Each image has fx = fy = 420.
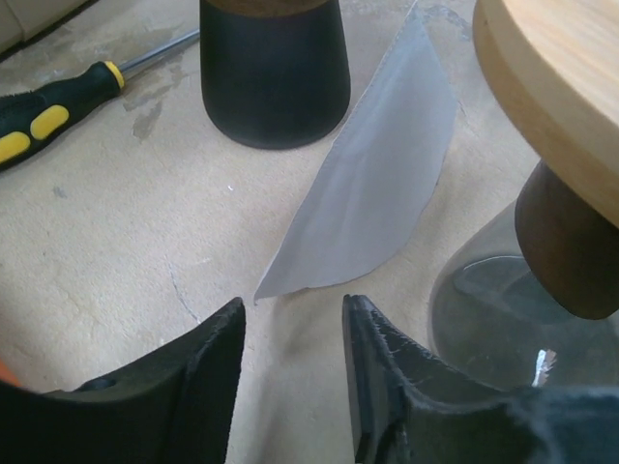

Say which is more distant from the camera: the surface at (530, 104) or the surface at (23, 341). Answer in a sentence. That would be the surface at (23, 341).
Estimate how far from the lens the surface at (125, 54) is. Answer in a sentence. I'd say 29.4 cm.
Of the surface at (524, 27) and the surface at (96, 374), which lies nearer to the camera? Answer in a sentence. The closer one is the surface at (524, 27).
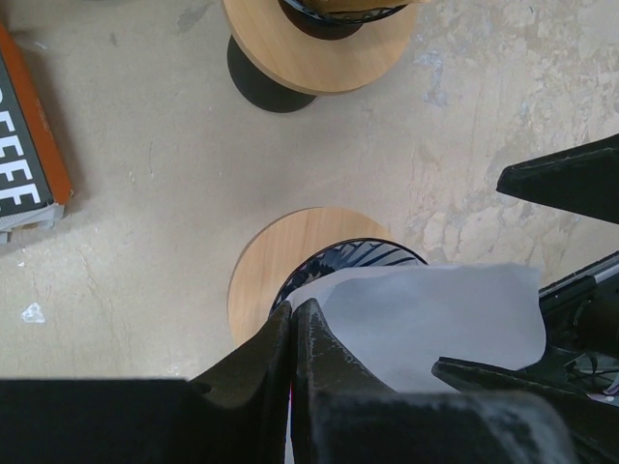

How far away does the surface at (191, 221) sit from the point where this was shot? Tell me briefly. Depth: 36.9 cm.
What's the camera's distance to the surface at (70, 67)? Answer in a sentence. It's about 33.6 cm away.
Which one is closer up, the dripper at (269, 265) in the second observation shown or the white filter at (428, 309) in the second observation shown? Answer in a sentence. That's the white filter.
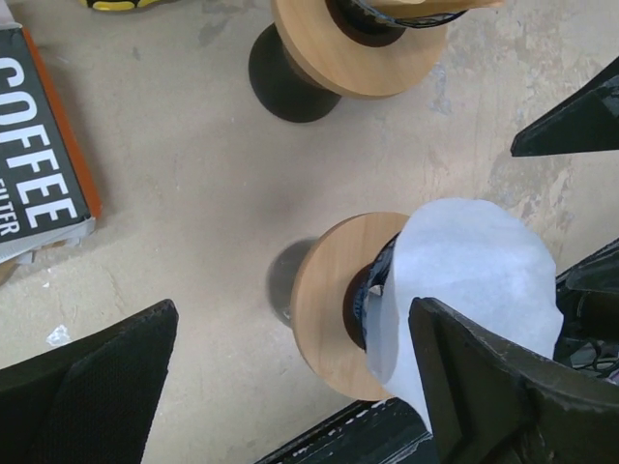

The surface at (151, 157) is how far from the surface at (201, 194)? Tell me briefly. Somewhere around 5.0 cm.
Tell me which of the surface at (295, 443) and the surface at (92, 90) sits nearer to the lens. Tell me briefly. The surface at (92, 90), by the look of it.
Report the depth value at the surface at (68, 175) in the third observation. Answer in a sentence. It's about 28.0 cm away.
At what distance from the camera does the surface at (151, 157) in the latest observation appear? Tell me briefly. 34.7 cm.
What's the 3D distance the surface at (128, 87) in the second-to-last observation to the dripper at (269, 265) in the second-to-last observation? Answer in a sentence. The distance is about 21.5 cm.
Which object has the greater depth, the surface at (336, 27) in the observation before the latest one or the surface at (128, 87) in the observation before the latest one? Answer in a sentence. That would be the surface at (128, 87) in the observation before the latest one.
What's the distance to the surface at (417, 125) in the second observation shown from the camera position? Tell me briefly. Approximately 41.9 cm.
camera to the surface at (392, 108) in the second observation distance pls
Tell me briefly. Somewhere near 41.1 cm.
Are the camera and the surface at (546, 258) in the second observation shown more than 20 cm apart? yes
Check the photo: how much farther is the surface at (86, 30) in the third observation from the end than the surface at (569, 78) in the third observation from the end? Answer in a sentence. It's 25.8 cm farther away.
